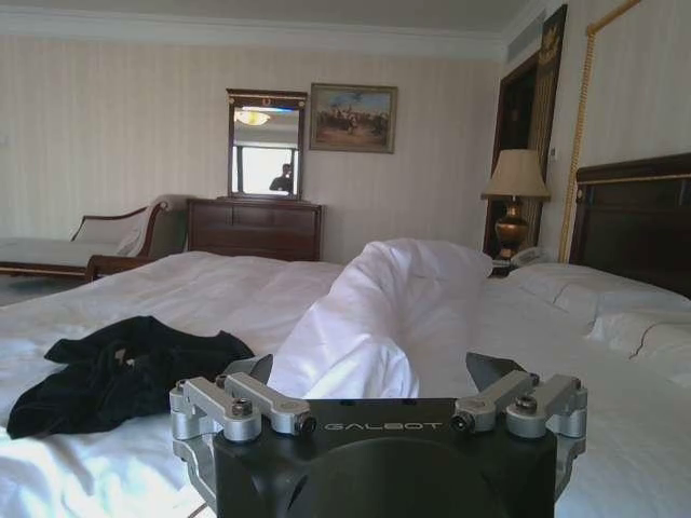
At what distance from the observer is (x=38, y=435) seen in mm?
583

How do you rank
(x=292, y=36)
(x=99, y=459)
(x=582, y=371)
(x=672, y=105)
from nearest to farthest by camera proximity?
1. (x=99, y=459)
2. (x=582, y=371)
3. (x=672, y=105)
4. (x=292, y=36)

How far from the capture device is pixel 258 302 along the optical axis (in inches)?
52.21

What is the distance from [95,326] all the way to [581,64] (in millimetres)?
2759

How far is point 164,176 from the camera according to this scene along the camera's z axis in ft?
13.103

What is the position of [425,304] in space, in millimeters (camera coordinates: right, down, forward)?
(172, 89, 934)

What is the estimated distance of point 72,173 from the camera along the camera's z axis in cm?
399.5

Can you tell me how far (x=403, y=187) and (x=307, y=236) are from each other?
106.2 centimetres

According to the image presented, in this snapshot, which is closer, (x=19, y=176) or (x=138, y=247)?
(x=138, y=247)

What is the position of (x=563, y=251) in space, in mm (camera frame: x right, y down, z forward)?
(1270, -73, 2498)

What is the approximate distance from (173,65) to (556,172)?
3.362m

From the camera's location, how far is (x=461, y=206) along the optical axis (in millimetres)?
4004

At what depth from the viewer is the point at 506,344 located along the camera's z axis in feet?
3.886

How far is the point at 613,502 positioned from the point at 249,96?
3917 millimetres

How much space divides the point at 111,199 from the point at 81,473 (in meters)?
4.068

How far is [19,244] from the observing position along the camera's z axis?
3.655m

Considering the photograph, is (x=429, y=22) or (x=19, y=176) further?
(x=19, y=176)

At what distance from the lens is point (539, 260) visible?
2.471 metres

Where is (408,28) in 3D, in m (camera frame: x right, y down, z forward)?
(0.542, -2.083, 3.738)

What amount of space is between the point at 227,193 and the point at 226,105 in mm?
805

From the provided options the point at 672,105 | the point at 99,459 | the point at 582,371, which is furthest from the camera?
the point at 672,105

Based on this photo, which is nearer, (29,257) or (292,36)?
(29,257)

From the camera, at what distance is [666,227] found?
1655mm
